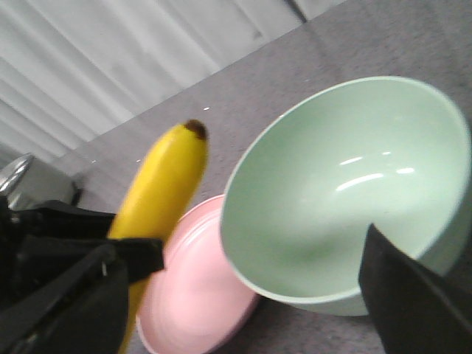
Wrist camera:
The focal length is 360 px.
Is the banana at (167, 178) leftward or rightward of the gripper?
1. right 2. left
2
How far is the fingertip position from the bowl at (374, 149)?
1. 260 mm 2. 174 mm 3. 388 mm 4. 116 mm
1
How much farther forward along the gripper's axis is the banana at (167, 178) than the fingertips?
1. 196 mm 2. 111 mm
2
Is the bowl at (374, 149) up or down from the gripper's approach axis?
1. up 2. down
2
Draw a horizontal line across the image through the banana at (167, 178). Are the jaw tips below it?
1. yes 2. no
1
